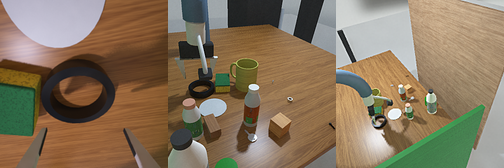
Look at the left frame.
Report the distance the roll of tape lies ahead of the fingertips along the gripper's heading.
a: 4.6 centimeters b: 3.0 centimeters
a
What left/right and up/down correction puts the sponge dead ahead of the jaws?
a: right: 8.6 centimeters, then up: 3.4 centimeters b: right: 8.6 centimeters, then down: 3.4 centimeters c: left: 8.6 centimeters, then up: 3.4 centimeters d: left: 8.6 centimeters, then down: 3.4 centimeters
c
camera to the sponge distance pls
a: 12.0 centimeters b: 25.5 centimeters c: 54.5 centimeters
a
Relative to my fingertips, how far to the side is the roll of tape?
left: 0.7 centimeters
